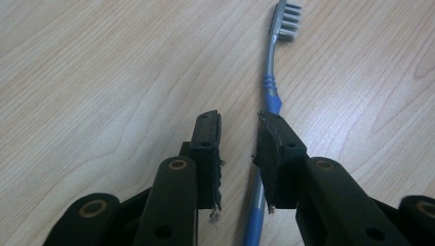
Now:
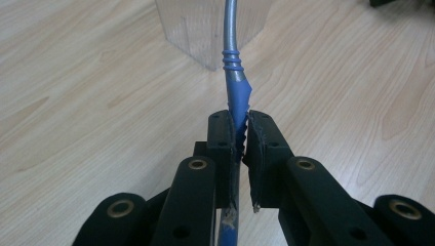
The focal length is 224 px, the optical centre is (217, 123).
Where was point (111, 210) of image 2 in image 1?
on the gripper
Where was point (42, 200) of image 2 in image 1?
[18, 98]
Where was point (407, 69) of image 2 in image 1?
out of view
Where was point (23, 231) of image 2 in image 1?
[3, 132]
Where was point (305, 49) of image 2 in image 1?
out of view
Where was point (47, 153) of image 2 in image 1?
[11, 42]
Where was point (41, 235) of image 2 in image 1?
[25, 136]
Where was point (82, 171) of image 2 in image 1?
[60, 64]
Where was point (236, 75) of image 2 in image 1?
moved
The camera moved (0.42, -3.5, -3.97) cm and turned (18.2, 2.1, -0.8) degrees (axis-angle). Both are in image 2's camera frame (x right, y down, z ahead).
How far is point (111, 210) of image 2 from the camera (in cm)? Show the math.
In image 1: it moves with the camera, so can't triangulate
Depth by eye ≈ 5.6 cm
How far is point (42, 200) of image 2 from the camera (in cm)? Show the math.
In image 1: (18, 98)
Lens distortion: small
With the camera's turn undone = (18, 98) rotated by (-18.2, -2.1, 0.8) degrees = (0, 167)
Disparity in x = 0 - 42 = -42 px
Pixels from centre = 0 - 217 = -217 px
Depth = (focal length × move right - pixels from centre × move ahead) / disparity = (224 × 0.42 - (-217) × (-3.97)) / (-42) = (94.08 - 861.49) / (-42) = -767.41 / (-42) = 18.3 cm
